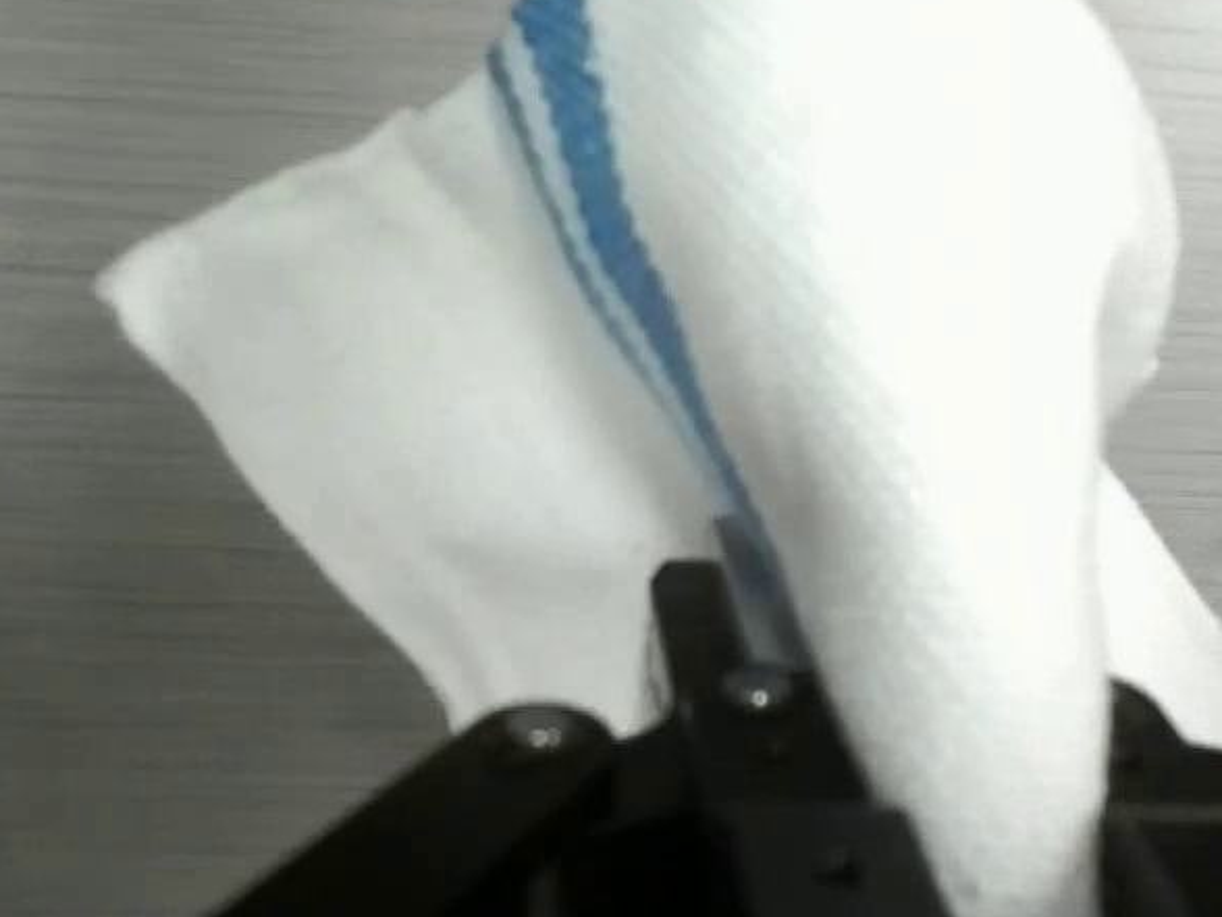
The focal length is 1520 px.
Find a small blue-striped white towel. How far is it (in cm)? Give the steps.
Pixel: (734, 279)
Endpoints: (500, 37), (1102, 773)
Apparent size = sqrt((1102 - 500)^2 + (773 - 37)^2) = 951 px
Real size: about 8.7 cm
Depth = focal length * real size / apparent size = 1520 * 8.7 / 951 = 13.9 cm
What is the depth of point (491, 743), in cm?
11.9
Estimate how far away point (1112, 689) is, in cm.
13.1
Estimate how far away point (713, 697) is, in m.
0.129
